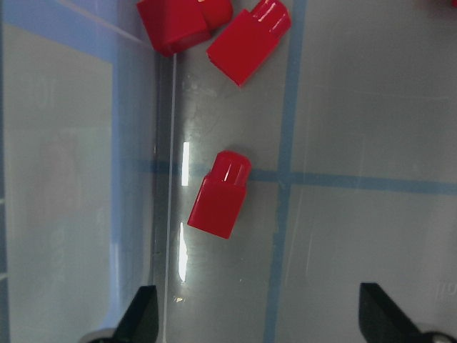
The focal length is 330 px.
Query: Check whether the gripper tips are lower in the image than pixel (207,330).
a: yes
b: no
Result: b
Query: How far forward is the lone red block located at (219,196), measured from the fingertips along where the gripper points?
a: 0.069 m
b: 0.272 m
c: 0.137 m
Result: a
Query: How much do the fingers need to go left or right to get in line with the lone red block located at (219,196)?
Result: left by 0.020 m
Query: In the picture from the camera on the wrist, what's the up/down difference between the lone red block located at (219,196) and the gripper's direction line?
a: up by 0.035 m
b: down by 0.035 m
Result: a
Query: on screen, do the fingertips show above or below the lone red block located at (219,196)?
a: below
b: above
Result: a
